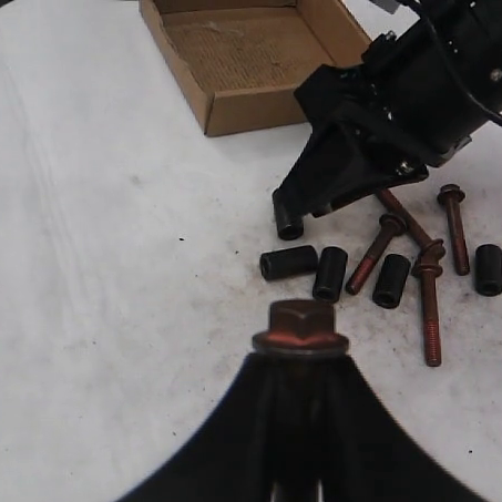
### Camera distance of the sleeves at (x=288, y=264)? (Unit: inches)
13.2 in.

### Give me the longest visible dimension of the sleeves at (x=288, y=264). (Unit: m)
0.036 m.

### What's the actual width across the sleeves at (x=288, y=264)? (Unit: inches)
0.7 in.

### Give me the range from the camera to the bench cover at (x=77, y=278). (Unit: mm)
310 mm.

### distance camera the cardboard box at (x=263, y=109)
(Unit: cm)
40.2 cm.

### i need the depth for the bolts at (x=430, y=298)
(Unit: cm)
35.4 cm.

